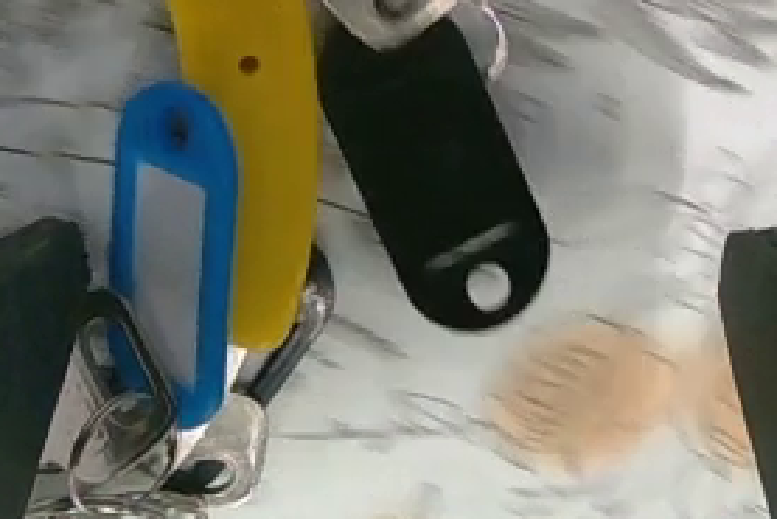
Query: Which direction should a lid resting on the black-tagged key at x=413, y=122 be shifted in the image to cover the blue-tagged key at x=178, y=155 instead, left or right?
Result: Left.
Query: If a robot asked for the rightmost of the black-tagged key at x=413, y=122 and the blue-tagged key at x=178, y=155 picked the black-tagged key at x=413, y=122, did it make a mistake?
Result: No.
